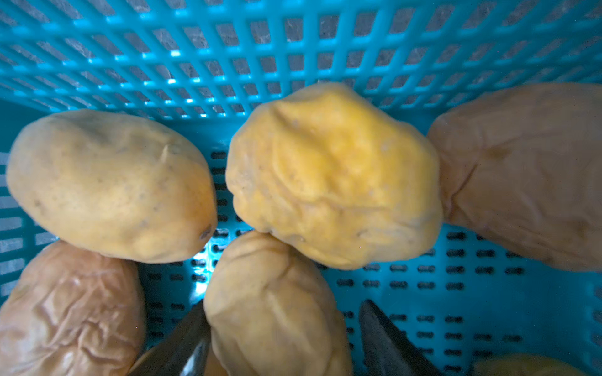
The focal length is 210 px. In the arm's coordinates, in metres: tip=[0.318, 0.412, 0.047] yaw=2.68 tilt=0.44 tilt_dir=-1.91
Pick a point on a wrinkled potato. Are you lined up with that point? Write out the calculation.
Wrinkled potato: at (267, 329)
Going straight down, the gripper lands at: (291, 308)
Gap right in the image: about -0.007 m
Gap up in the image: about 0.008 m, after correcting for the viewing angle (in raw pixels, the point is below the landing spot)
Image right, in the arm's axes = (cos(yaw), sin(yaw)) = (cos(2.68), sin(2.68)) = (-0.895, 0.445)
Image up, in the arm's axes = (-sin(yaw), cos(yaw)) = (-0.445, -0.895)
Move = gap right * image right + gap up * image up = -0.007 * (-0.895, 0.445) + 0.008 * (-0.445, -0.895) = (0.003, -0.010) m
New position = tip + move = (0.318, 0.412) + (0.003, -0.010) = (0.321, 0.402) m
Length of the move = sqrt(0.003^2 + (-0.010)^2) = 0.010 m
Lined up (within 0.02 m)? 0.010 < 0.02, so yes
